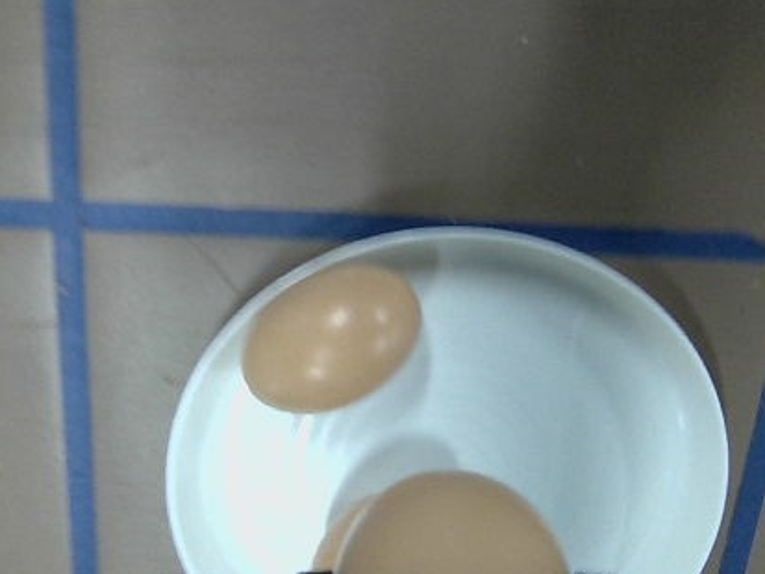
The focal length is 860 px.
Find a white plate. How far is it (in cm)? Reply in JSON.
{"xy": [547, 380], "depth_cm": 28.8}
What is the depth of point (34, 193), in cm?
27.6
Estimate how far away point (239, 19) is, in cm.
25.8
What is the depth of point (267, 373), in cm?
26.0
